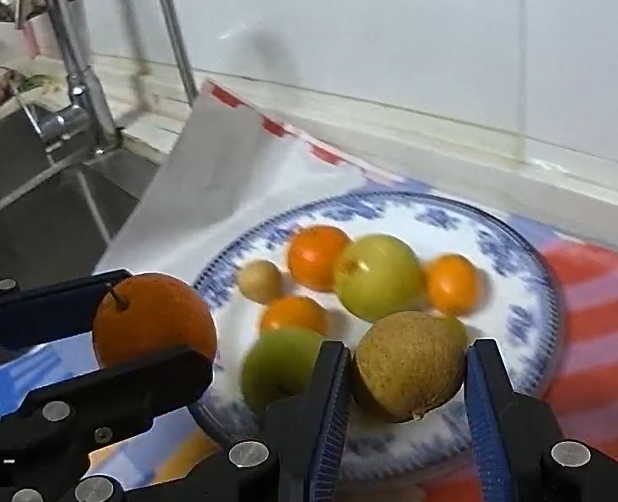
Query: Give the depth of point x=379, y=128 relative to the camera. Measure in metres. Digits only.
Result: 0.384
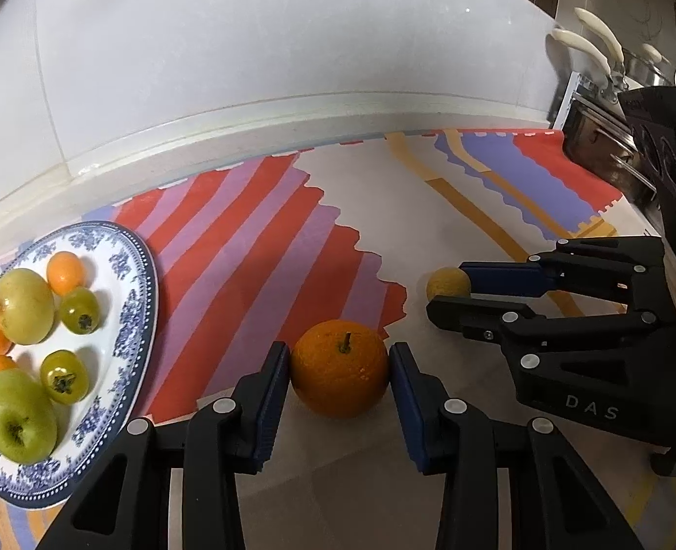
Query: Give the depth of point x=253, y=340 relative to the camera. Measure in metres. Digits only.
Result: 0.147
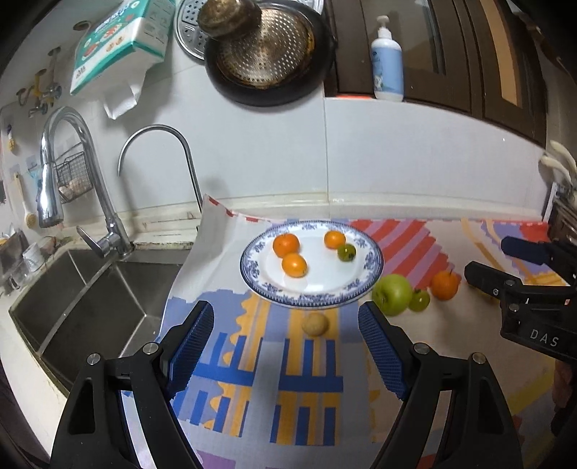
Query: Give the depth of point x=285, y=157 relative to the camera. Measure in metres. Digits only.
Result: 0.393
